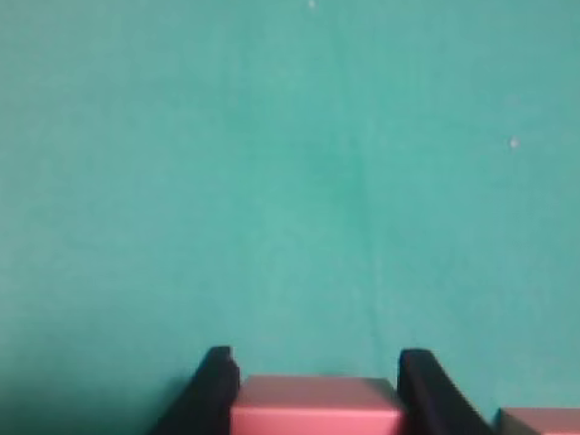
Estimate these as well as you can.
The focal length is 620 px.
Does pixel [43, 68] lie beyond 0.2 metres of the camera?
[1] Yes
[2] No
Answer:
2
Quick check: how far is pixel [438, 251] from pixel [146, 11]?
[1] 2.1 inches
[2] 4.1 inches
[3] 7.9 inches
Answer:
2
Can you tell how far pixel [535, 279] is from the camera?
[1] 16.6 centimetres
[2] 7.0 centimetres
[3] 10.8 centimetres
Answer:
1
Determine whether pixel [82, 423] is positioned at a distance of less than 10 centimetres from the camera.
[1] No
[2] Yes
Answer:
1
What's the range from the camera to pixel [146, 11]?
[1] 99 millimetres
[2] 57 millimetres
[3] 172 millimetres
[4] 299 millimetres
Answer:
3
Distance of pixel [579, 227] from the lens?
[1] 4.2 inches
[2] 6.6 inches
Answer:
2
